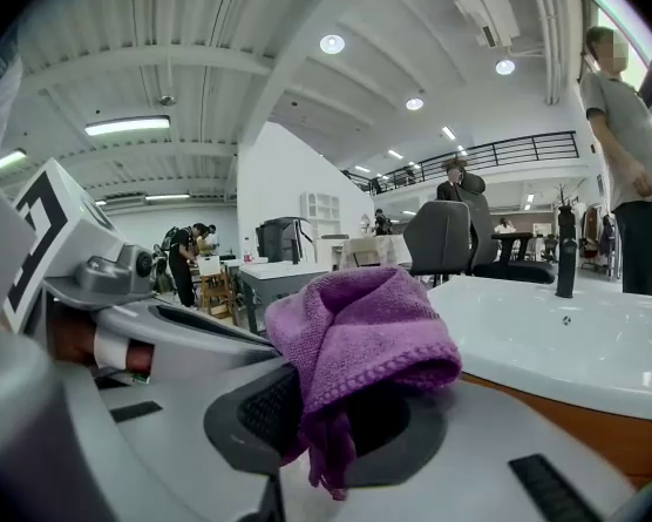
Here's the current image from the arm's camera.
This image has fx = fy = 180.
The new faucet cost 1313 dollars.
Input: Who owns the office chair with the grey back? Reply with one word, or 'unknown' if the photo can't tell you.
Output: Unknown
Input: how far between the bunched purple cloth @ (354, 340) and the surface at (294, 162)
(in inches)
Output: My estimate is 169.8 inches.
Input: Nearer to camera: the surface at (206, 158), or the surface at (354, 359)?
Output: The surface at (354, 359), by the look of it.
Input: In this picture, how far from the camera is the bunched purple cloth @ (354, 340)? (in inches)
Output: Approximately 3.0 inches.
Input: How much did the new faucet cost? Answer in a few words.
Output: 1313 dollars
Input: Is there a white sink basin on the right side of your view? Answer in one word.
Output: Yes
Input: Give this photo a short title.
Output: Gripper at work in a busy workshop
